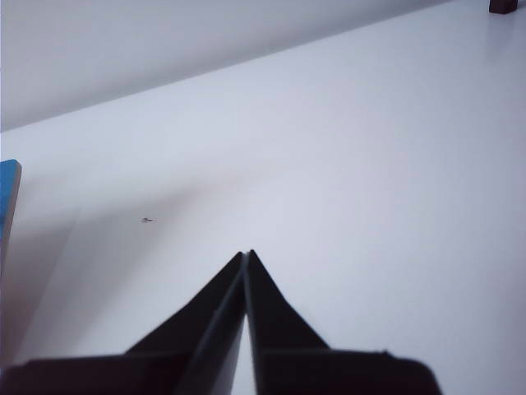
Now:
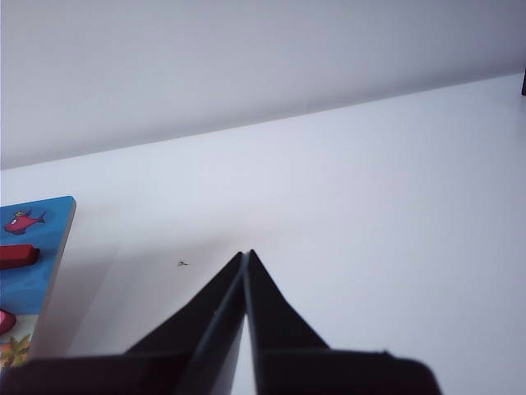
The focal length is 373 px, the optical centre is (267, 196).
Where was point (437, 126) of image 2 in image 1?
[410, 51]
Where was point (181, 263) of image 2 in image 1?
[145, 220]
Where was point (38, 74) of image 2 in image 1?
out of view
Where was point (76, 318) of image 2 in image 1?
[34, 293]
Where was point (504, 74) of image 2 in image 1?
out of view
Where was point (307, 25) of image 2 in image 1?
out of view
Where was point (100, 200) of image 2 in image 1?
[52, 166]
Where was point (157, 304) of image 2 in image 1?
[122, 267]
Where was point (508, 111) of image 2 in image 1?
[483, 29]
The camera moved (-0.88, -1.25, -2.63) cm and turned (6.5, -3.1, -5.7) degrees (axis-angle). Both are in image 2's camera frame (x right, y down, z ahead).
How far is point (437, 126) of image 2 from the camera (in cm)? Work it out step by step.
In image 1: (410, 51)
Lens distortion: small
Without the rotation = (410, 51) rotated by (-6.5, 3.1, 5.7) degrees = (440, 111)
Shift in y = 111 − 126 = -15 px
Pixels from centre = 111 − 196 = -85 px
Depth = (focal length × move down − pixels from centre × move ahead) / shift = (373 × (-1.25) − (-85) × (-2.63)) / (-15) = (-466.25 − 223.55) / (-15) = -689.8 / (-15) = 46.0 cm
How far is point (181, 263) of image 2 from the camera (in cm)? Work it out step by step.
In image 1: (145, 220)
Lens distortion: small
Without the rotation = (145, 220) rotated by (-6.5, 3.1, 5.7) degrees = (162, 251)
Shift in x = 162 − 181 = -19 px
Pixels from centre = 162 − 267 = -105 px
Depth = (focal length × move right − pixels from centre × move ahead) / shift = (373 × (-0.88) − (-105) × (-2.63)) / (-19) = (-328.24 − 276.15) / (-19) = -604.39 / (-19) = 31.8 cm
